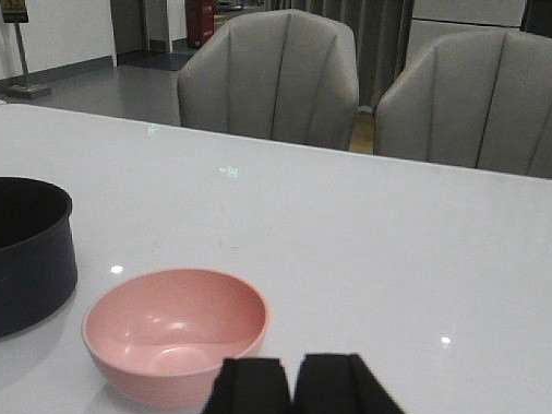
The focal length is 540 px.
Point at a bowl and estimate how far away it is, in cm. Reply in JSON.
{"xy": [159, 333], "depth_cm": 43.8}
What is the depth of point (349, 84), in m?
1.23
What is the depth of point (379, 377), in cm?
43.1
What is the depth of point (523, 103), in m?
1.15
